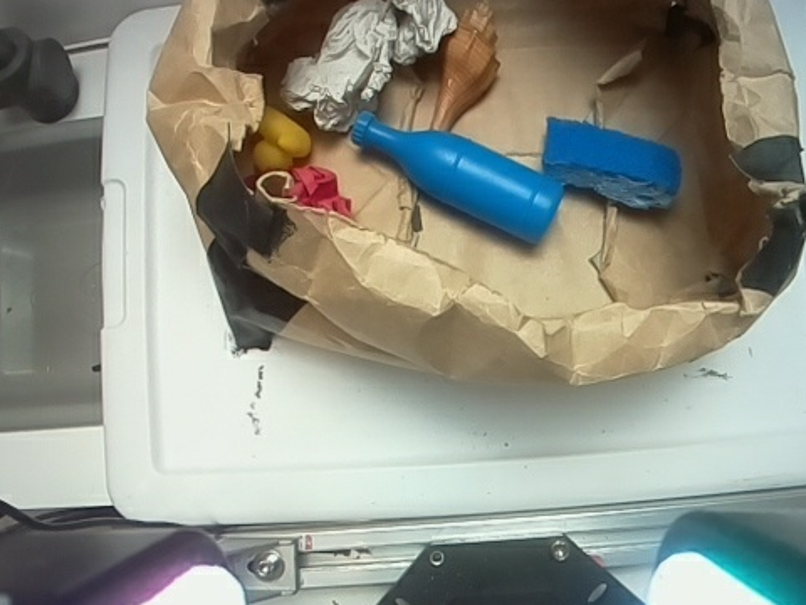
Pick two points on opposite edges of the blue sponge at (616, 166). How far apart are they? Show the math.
True size ≈ 7.2 cm
Opposite edges: (544, 145), (681, 186)
Size in pixels = √((681 − 544)² + (186 − 145)²) = 143 px
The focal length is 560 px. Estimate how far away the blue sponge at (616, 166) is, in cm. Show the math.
Depth = focal length × true size / size in pixels = 560 × 7.2 / 143 = 28.2 cm
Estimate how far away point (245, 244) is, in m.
0.200
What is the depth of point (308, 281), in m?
0.197
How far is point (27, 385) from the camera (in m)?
0.327
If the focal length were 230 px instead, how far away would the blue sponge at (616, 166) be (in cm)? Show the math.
Depth = focal length × true size / size in pixels = 230 × 7.2 / 143 = 11.6 cm
